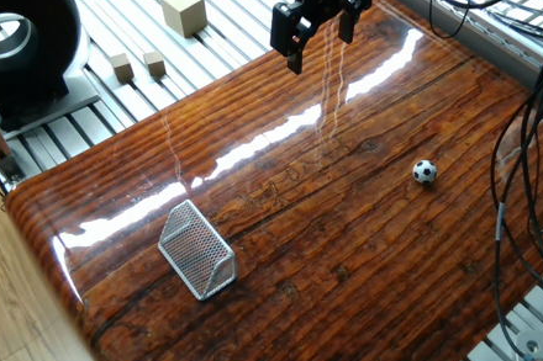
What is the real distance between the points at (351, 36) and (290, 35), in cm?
12.1
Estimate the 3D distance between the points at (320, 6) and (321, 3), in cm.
0.4
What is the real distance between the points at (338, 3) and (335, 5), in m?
0.005
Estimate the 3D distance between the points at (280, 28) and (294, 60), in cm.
6.0
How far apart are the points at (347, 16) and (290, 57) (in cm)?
10.0
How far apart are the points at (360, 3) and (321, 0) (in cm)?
8.8
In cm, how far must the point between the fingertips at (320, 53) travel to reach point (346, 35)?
4.4
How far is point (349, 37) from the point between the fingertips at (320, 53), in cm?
4.5
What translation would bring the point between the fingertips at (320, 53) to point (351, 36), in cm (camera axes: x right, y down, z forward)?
4.0, -2.3, 0.4
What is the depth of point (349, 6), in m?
0.694
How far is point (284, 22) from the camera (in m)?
0.642
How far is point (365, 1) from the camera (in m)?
0.719
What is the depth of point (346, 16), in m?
0.735
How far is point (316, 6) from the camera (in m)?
0.659
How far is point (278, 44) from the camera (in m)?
0.673
